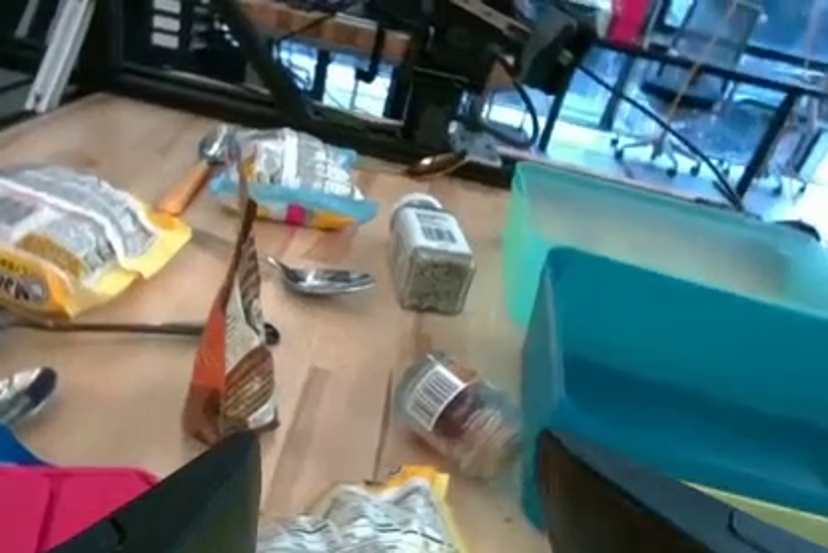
Q1. Measuring sideways from the teal bin @ x=807, y=412, which edge of the frame, left or right, could a ruler reach only in the longest distance? Format: JSON
A1. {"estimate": "left"}

Q2. If a scanner moves across this frame right to left, which of the spoon @ x=14, y=398 or the orange taco packet @ x=230, y=406 gets scanned earlier? Format: JSON
A2. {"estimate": "the orange taco packet"}

Q3. A crop window starts centred on the image; to move it farther from the spoon @ x=14, y=398, should it slide left or right? Format: JSON
A3. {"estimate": "right"}

Q4. Would shoving the orange taco packet @ x=230, y=406 leftward bring it closer to the middle of the picture? Format: JSON
A4. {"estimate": "no"}

